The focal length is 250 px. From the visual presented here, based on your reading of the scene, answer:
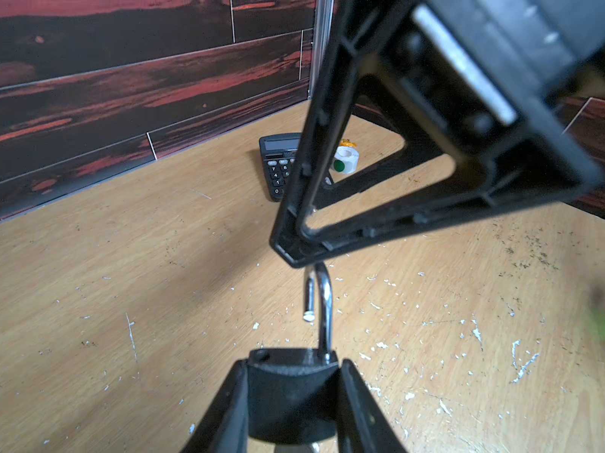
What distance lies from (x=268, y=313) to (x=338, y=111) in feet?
0.899

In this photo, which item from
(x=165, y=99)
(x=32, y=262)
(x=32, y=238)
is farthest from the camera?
(x=165, y=99)

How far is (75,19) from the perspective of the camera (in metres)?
0.346

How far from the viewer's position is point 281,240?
0.087 m

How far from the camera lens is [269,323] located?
0.965ft

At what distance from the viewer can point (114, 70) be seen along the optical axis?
0.407 m

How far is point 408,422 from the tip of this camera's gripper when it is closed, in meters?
0.217

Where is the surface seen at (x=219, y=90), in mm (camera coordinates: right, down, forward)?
(-186, -283, 565)

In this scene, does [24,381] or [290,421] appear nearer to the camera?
[290,421]

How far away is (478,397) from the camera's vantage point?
0.261m

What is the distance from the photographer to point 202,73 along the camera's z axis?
51.9 cm

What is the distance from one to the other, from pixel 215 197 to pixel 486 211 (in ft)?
1.396

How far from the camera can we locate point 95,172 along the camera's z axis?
45.6 centimetres

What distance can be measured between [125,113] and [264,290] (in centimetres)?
39.9

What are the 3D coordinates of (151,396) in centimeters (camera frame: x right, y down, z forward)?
(-14.5, 15.3, 23.6)

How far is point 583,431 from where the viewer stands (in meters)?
0.248

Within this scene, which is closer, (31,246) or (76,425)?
(76,425)

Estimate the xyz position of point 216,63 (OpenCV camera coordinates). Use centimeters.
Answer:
(-18.0, -32.0, 53.1)

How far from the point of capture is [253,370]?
0.271 ft

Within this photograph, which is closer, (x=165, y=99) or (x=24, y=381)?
(x=24, y=381)

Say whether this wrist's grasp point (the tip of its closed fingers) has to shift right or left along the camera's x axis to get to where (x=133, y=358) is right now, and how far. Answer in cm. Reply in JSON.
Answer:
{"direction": "left", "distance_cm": 17.3}

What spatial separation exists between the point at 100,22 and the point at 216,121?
252mm

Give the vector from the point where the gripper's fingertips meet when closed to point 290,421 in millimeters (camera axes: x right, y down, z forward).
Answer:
(1, 6, -13)

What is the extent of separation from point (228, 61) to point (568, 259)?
27.32 inches

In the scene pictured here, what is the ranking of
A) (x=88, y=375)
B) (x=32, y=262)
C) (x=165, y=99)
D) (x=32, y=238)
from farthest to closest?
(x=165, y=99) → (x=32, y=238) → (x=32, y=262) → (x=88, y=375)

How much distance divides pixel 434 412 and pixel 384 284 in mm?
135

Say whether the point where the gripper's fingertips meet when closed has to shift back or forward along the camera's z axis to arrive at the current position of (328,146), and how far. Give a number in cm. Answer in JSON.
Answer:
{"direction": "back", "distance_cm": 2.5}
